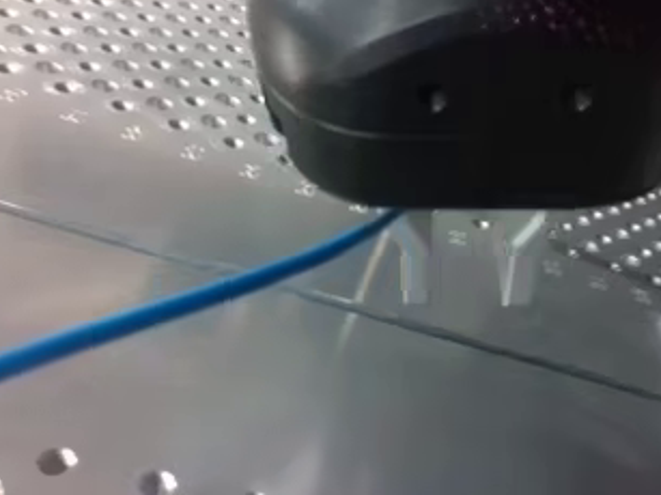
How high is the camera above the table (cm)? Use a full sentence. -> The lens's height over the table is 13cm.
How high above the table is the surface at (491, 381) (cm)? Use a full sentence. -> Measured up from the table, the surface at (491, 381) is at 0cm.
